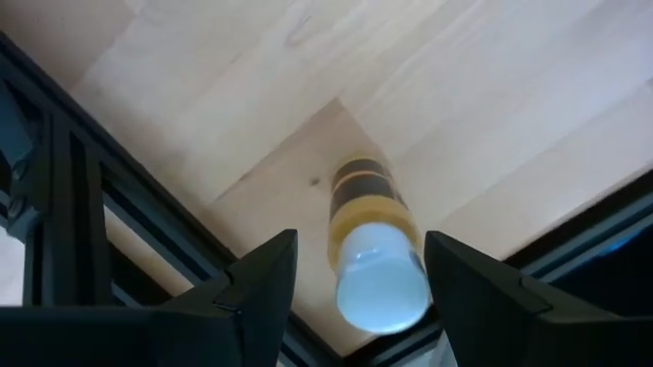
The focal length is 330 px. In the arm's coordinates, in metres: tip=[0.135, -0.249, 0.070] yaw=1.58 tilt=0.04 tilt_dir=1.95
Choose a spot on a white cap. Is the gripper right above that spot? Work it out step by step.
White cap: pixel (382, 291)
Where the gripper would land: (360, 244)
Error right in the picture ~ 0.005 m
Error up in the picture ~ -0.006 m
Picture right, in the arm's axes = (cos(yaw), sin(yaw)) = (cos(1.58), sin(1.58)) = (-0.009, 1.000)
Picture up, in the arm's axes = (-sin(yaw), cos(yaw)) = (-1.000, -0.009)
Move = error right * picture right + error up * picture up = 0.005 * (-0.009, 1.000) + (-0.006) * (-1.000, -0.009) = (0.006, 0.005) m
Target = tip + move = (0.135, -0.249) + (0.006, 0.005) = (0.141, -0.244) m
Distance to move = sqrt(0.006**2 + 0.005**2) = 0.008 m
Lined up (within 0.02 m)? 0.008 < 0.02, so yes
